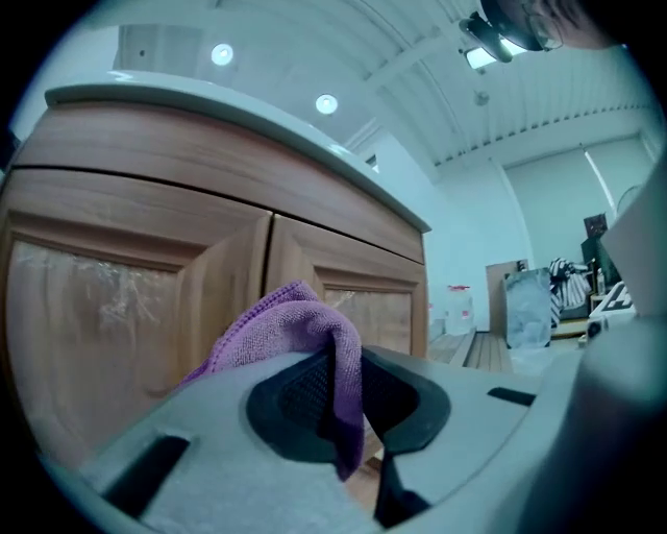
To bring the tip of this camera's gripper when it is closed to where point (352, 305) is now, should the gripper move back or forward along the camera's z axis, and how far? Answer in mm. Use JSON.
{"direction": "forward", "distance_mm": 44}

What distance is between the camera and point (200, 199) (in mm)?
75

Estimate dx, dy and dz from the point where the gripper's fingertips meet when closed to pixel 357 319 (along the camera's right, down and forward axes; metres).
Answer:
(0.011, 0.000, 0.045)

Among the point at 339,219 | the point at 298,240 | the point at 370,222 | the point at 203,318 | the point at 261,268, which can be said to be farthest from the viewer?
the point at 370,222

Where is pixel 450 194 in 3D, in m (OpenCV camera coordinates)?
(1.914, -1.257, 2.240)

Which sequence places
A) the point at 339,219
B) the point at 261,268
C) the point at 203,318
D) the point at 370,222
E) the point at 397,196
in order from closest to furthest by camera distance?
the point at 203,318
the point at 261,268
the point at 339,219
the point at 370,222
the point at 397,196

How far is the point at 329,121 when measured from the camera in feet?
11.781

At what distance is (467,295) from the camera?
1510mm

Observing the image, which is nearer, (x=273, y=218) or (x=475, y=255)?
(x=273, y=218)

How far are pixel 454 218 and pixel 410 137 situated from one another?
4.705ft

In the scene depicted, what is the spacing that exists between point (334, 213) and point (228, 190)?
0.300ft

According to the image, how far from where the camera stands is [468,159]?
1.942 meters

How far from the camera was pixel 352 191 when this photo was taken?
17.1cm

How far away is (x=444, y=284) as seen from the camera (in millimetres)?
2218

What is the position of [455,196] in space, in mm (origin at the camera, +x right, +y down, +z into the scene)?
(1961, -1196, 2169)

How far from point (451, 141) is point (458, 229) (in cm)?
144.4

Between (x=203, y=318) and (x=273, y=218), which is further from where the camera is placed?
(x=273, y=218)

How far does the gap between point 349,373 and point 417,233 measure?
28.5 cm

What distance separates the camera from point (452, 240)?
219.0 cm

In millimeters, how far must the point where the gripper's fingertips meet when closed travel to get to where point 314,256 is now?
71

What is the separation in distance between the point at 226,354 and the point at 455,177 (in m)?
3.370

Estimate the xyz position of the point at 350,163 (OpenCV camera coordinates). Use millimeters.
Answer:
(12, -113, 152)

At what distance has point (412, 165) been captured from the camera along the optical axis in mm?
2857

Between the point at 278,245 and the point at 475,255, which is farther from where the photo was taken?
the point at 475,255

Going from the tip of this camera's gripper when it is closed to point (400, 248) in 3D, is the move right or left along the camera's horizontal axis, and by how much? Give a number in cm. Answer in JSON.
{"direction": "right", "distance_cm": 8.5}

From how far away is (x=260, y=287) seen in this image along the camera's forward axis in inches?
3.73

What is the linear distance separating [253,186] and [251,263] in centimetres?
5.7
